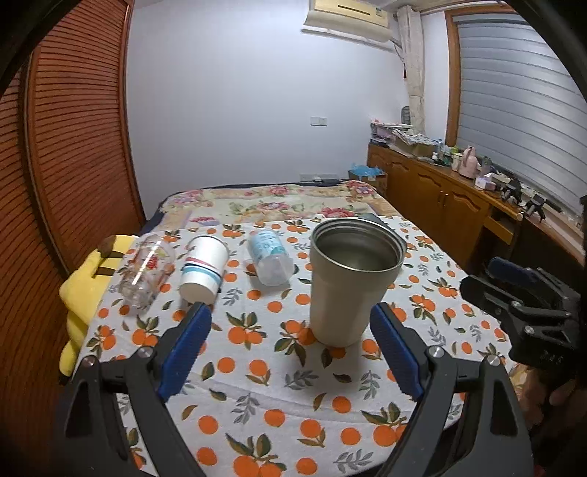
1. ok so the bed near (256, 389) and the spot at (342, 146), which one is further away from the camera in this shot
The spot at (342, 146)
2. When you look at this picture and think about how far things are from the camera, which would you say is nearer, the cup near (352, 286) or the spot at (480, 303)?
The spot at (480, 303)
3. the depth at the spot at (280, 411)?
0.178m
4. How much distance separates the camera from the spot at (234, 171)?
2.112m
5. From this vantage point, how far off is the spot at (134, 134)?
1.615m
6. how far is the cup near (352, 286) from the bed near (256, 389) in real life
0.147m
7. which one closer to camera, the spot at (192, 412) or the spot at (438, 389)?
The spot at (438, 389)
